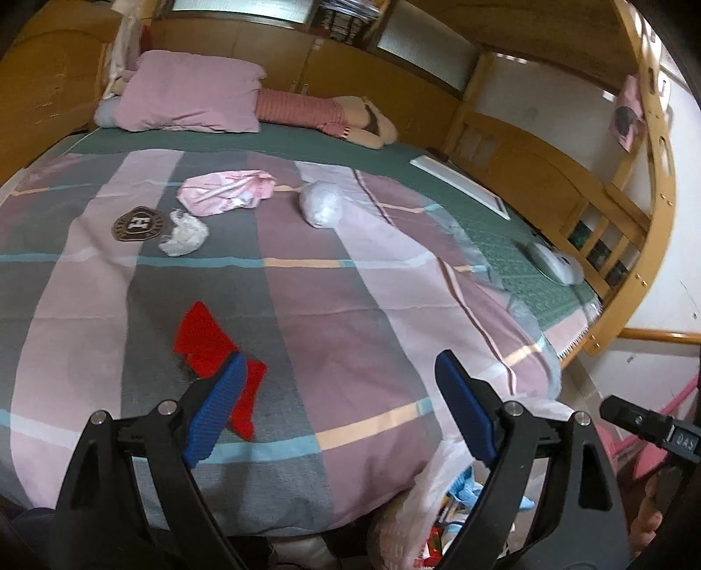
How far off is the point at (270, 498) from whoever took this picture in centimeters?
13.8 cm

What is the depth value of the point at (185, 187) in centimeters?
30.9 cm

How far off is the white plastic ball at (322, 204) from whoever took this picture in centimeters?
38.0 cm

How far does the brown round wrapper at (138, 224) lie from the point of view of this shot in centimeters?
27.7 cm

